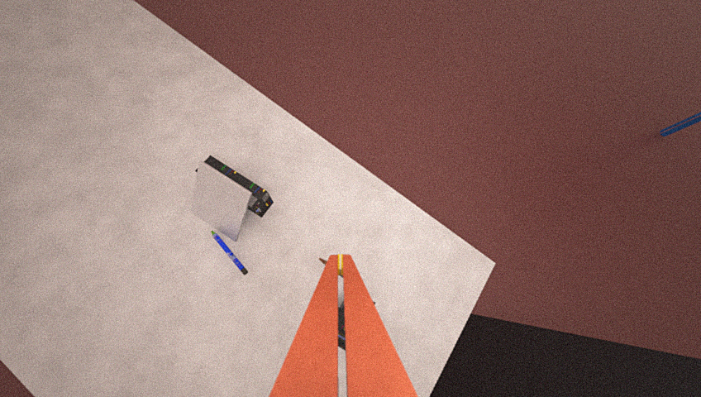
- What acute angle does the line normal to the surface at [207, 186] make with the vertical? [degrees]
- 47 deg
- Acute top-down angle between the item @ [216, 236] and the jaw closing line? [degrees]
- 48 deg
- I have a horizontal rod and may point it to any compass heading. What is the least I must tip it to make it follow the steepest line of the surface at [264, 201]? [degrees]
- 89 deg
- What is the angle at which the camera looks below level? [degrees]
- 70 deg
